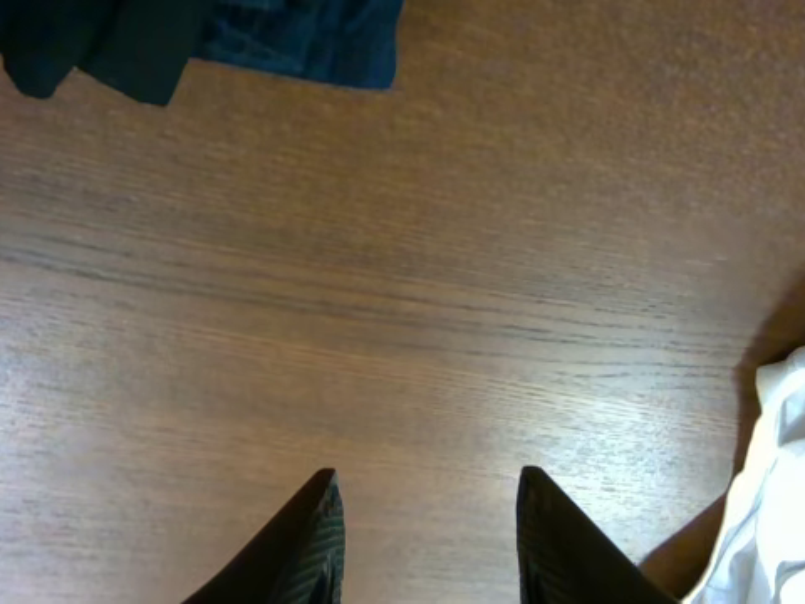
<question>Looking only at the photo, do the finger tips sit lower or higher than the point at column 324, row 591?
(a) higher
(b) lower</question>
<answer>(a) higher</answer>
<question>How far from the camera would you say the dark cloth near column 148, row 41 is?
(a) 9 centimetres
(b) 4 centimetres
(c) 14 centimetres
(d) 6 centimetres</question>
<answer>(c) 14 centimetres</answer>
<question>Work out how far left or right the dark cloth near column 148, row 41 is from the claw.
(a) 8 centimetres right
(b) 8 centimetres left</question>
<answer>(b) 8 centimetres left</answer>
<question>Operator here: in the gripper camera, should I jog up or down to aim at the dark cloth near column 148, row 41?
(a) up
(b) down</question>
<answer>(a) up</answer>
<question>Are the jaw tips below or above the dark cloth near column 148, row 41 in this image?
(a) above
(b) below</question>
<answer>(b) below</answer>
